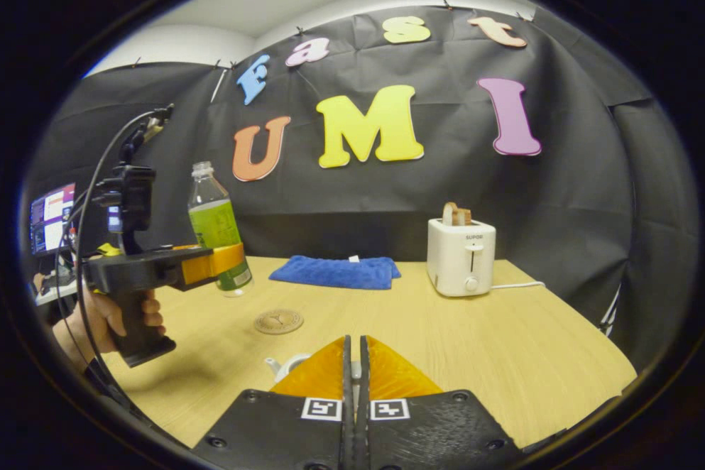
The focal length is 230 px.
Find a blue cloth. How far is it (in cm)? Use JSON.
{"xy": [334, 271], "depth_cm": 66.2}
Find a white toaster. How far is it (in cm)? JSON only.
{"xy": [461, 256], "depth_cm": 43.8}
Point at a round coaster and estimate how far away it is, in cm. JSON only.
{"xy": [278, 321], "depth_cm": 39.5}
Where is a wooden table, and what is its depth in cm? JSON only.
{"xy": [400, 318], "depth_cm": 40.3}
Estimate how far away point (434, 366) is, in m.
0.257
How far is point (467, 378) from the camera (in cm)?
22.2
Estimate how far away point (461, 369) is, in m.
0.241
